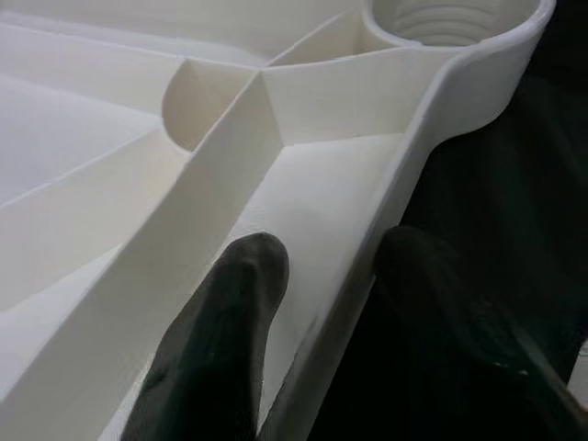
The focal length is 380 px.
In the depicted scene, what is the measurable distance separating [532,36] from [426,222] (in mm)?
61

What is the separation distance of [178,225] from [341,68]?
0.073 metres

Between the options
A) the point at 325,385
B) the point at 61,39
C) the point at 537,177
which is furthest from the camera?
the point at 61,39

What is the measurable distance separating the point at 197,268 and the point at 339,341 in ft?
0.176

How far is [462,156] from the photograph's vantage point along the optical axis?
0.130m

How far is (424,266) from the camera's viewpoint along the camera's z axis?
0.242 feet

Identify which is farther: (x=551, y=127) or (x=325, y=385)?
(x=551, y=127)

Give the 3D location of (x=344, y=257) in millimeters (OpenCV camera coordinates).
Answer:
(11, 9, 84)

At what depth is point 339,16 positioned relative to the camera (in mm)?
141

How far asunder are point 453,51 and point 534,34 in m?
0.024

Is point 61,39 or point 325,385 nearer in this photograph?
point 325,385

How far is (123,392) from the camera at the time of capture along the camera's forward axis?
10.6cm

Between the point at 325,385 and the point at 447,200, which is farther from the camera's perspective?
the point at 447,200

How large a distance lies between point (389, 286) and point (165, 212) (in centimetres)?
6.6

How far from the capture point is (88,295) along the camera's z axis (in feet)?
0.318

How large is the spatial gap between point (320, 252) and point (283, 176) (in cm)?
3.9

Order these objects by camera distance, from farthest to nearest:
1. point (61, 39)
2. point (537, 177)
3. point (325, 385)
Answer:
1. point (61, 39)
2. point (537, 177)
3. point (325, 385)

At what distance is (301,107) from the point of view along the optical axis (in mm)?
138

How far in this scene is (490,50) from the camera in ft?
0.329

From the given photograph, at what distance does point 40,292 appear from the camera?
0.434 ft

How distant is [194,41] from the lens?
195 mm

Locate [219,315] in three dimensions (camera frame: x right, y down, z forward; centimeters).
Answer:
(-1.3, 1.6, 6.2)

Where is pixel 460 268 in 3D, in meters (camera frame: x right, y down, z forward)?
(0.032, 0.010, 0.073)
